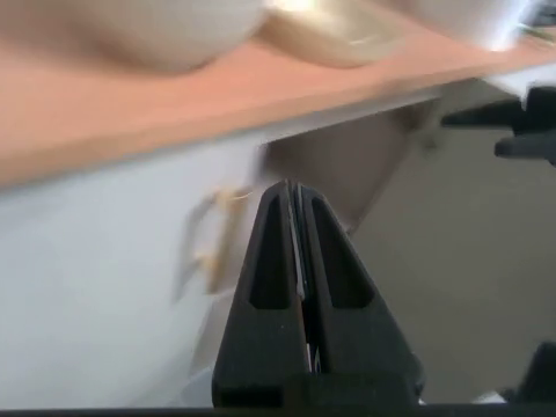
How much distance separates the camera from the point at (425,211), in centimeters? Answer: Approximately 63.0 centimeters.
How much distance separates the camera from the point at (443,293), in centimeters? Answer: Approximately 65.3 centimeters.
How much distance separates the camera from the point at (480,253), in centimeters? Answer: Approximately 59.2 centimeters.
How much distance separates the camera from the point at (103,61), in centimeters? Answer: Approximately 22.8 centimeters.
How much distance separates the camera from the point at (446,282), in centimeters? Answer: Approximately 64.2 centimeters.
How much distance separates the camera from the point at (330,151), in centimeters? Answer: Approximately 71.6 centimeters.
